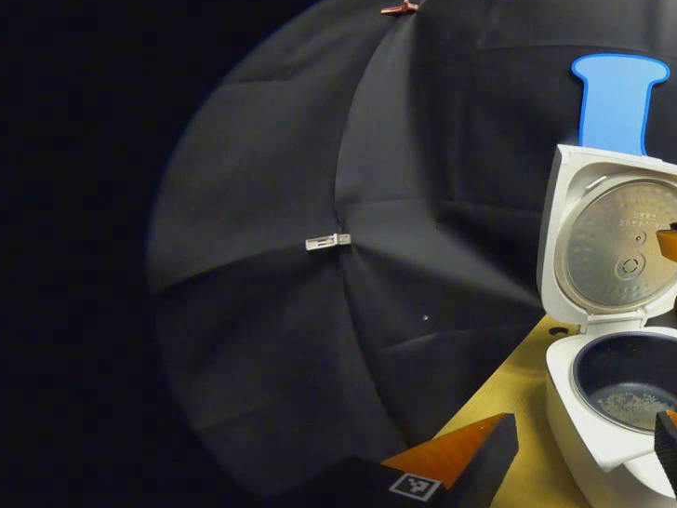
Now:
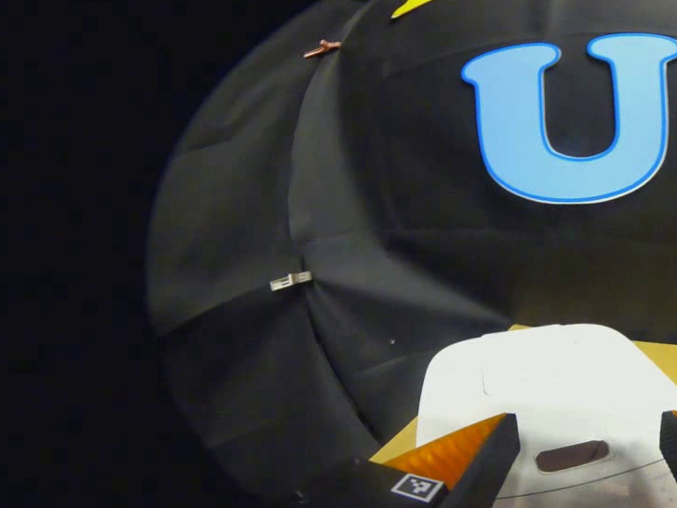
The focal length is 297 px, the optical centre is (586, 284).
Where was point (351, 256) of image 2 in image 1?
[398, 224]
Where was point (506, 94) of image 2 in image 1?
[614, 98]
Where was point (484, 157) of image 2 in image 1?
hidden
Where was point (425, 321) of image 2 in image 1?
[463, 299]
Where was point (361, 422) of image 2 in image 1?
[381, 403]
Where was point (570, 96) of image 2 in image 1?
[670, 113]
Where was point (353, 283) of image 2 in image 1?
[395, 253]
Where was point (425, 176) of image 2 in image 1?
[507, 155]
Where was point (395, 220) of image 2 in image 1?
[457, 193]
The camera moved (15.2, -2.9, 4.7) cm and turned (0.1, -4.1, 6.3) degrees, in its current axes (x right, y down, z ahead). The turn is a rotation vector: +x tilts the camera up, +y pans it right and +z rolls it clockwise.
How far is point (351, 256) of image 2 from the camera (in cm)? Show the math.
Same point in image 1: (398, 224)
Lens distortion: too large to triangulate
Estimated depth ≈ 51.9 cm
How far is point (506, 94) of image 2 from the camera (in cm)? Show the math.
Same point in image 1: (614, 98)
Lens distortion: too large to triangulate
Estimated depth ≈ 34.7 cm
